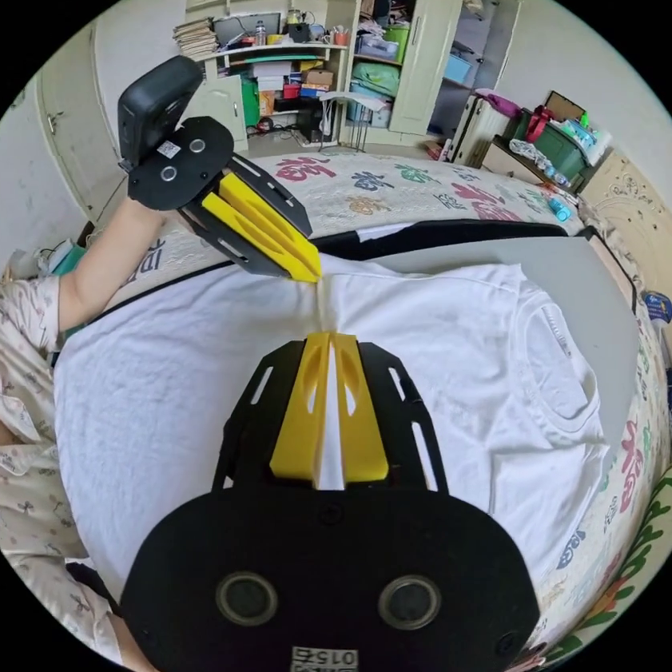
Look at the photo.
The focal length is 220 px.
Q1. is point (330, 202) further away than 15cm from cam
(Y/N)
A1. Y

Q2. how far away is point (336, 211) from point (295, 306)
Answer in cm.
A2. 19.6cm

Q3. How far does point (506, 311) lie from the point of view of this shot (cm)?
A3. 25.0cm

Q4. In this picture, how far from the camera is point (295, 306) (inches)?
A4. 8.8in

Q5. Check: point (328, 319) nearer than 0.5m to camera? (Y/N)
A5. Y

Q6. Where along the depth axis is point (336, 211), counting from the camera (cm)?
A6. 32.1cm

